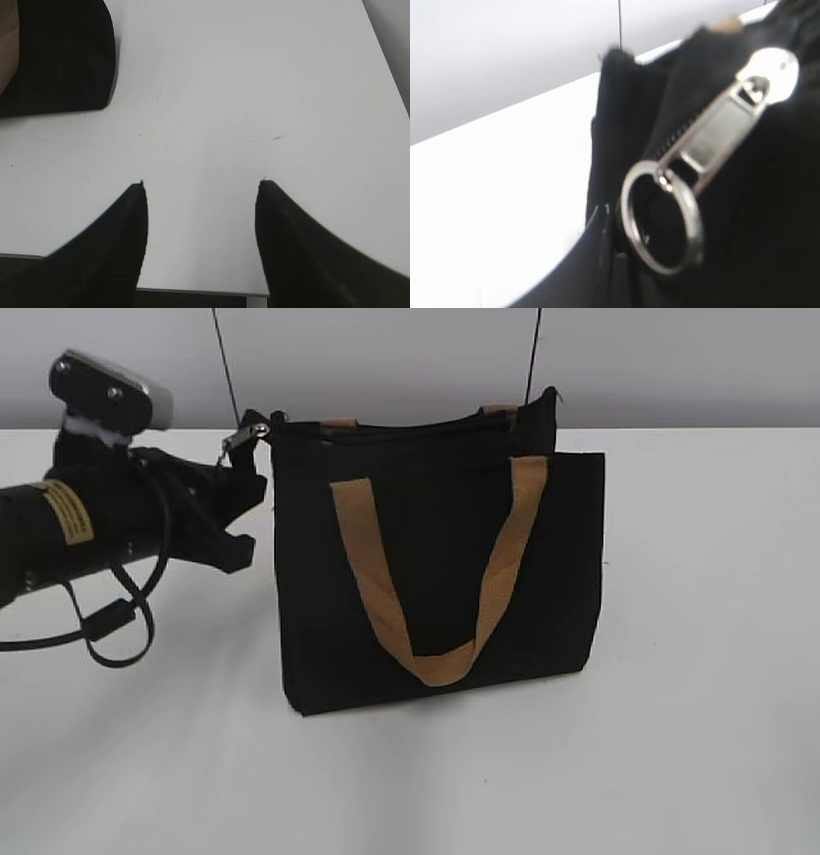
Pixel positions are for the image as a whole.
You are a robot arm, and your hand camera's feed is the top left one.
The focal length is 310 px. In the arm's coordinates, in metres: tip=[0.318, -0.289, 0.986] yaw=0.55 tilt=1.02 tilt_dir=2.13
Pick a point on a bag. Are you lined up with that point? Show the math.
Bag: pixel (58, 57)
Going straight down, the gripper lands at: (203, 293)
Gap right in the picture: about -0.161 m
Gap up in the picture: about 0.233 m
Picture right, in the arm's axes = (cos(yaw), sin(yaw)) = (cos(0.55), sin(0.55)) = (0.853, 0.523)
Picture up, in the arm's axes = (-sin(yaw), cos(yaw)) = (-0.523, 0.853)
Move = gap right * picture right + gap up * picture up = -0.161 * (0.853, 0.523) + 0.233 * (-0.523, 0.853) = (-0.259, 0.115) m
New position = tip + move = (0.318, -0.289) + (-0.259, 0.115) = (0.059, -0.174) m
Distance to move = sqrt((-0.259)^2 + 0.115^2) = 0.283 m
Lined up (within 0.02 m)? 0.283 >= 0.02, so no
